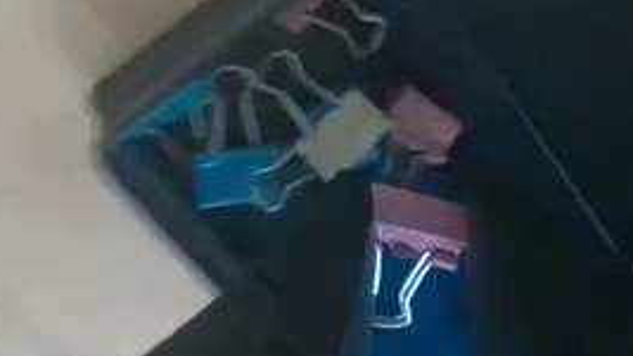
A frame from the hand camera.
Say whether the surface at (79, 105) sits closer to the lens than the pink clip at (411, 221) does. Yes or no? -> No
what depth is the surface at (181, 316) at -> Roughly 6.0 inches
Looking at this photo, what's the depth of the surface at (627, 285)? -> Roughly 2.7 inches
